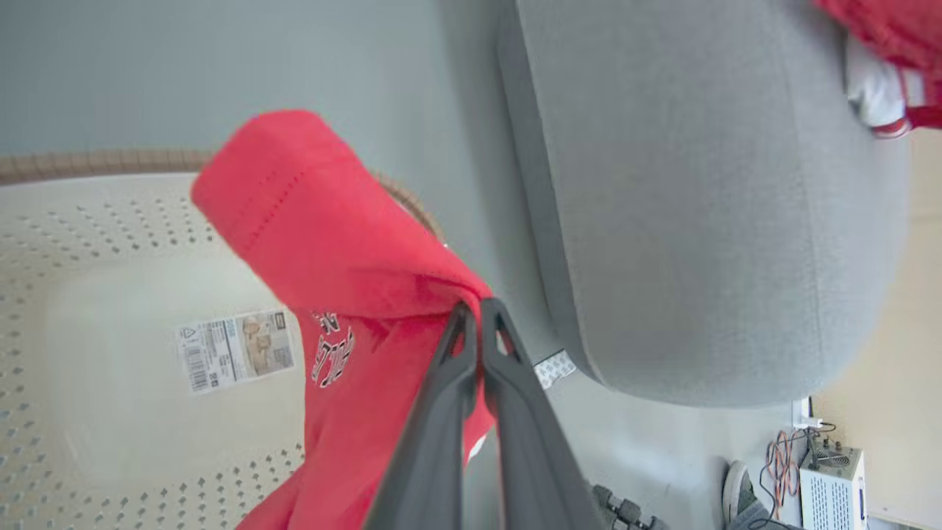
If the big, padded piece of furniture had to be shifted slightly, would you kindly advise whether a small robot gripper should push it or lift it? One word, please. Push
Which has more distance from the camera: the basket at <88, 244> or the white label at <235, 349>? the white label
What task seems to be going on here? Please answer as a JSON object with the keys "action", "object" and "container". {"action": "moving", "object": "red garment", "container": "white laundry basket"}
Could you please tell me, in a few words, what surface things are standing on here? A smooth grey floor
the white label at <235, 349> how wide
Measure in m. 0.058 meters
